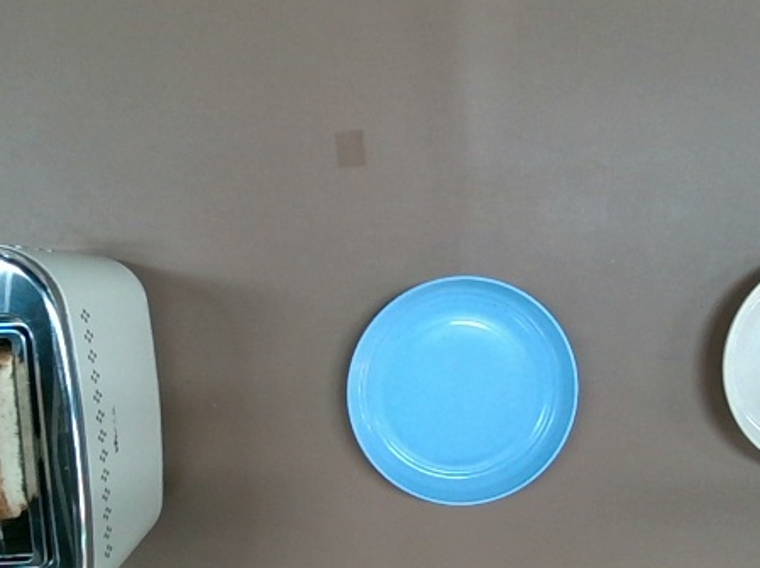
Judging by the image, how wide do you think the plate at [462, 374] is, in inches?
7.8 inches
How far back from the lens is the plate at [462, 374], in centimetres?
57.4 centimetres
